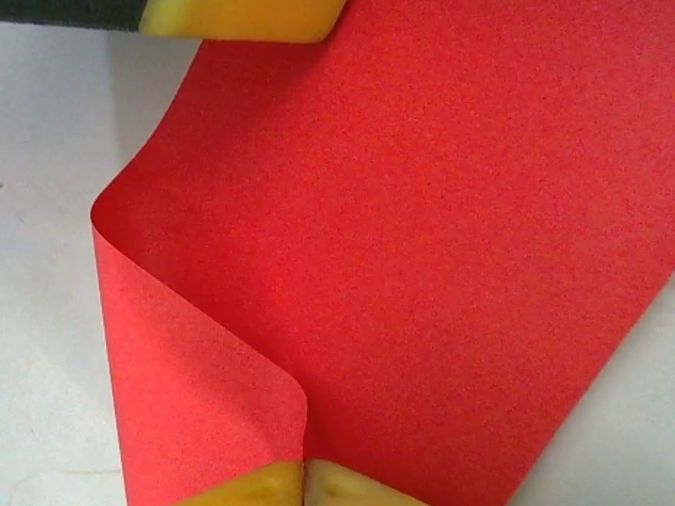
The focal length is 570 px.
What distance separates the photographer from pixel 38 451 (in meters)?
0.137

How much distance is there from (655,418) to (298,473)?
0.050 meters

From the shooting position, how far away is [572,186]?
85mm

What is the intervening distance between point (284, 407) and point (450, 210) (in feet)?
0.153

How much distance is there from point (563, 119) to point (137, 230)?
0.088 meters

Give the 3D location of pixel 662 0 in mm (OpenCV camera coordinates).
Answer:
(44, -34, 82)

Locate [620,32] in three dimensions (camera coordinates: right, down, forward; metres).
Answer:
(0.039, -0.031, 0.084)

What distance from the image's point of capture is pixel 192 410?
114mm

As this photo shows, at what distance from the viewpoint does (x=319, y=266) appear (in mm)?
103

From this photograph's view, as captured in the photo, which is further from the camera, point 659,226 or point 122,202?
point 122,202

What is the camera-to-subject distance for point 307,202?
106 mm

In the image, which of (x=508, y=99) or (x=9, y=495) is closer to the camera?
(x=508, y=99)

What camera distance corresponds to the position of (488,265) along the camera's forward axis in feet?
0.294

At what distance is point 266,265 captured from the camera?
109 mm

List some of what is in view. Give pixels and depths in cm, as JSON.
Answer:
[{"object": "sheet", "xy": [458, 229], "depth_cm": 9.2}]

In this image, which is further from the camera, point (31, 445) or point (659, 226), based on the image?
point (31, 445)

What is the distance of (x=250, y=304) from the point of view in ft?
0.362

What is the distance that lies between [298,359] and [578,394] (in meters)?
0.047
